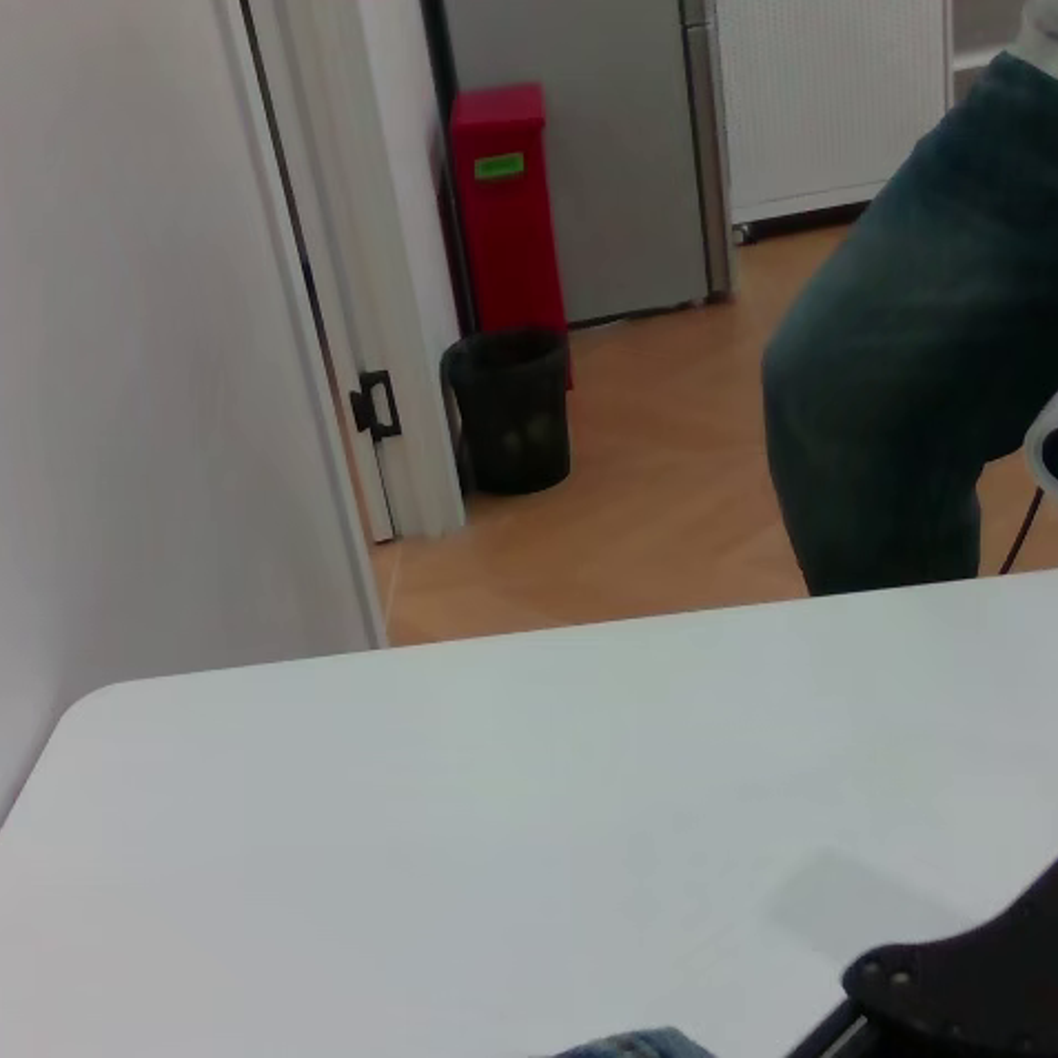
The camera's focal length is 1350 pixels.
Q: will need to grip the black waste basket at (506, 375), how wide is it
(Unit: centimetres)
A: 19.8 centimetres, roughly.
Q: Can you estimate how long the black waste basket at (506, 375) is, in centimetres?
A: around 30.8 centimetres
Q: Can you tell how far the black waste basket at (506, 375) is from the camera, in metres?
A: Looks like 2.426 metres.
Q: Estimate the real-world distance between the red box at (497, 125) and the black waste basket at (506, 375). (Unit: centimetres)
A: About 58.1 centimetres, straight-line.
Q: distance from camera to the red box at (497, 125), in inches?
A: The red box at (497, 125) sits about 105.5 inches away.
